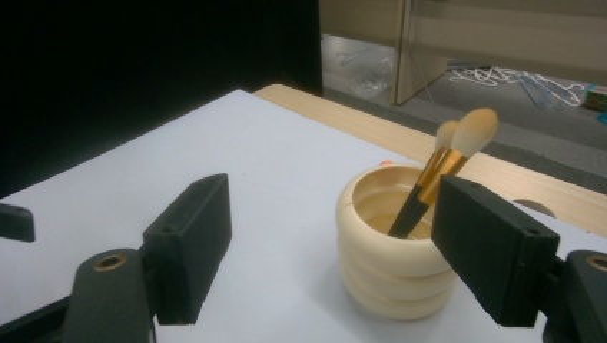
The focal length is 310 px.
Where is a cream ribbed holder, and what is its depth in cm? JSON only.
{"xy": [398, 276], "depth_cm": 22.3}
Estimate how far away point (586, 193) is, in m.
0.387
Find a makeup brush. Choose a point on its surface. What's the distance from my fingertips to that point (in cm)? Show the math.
Where the fingertips would meet: pixel (327, 189), depth ≈ 11.2 cm
Makeup brush: pixel (477, 126), depth ≈ 22.2 cm
Ahead = object depth − fingertip depth = 22.2 − 11.2 = 11.0 cm
Right of the fingertips ≈ 11.6 cm
Down from the fingertips ≈ -3.9 cm
Straight-line distance = √(ahead² + right² + down²) = √(11.0² + 11.6² + (-3.9)²) = 16.5 cm
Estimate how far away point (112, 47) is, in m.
0.818
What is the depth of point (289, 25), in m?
1.408
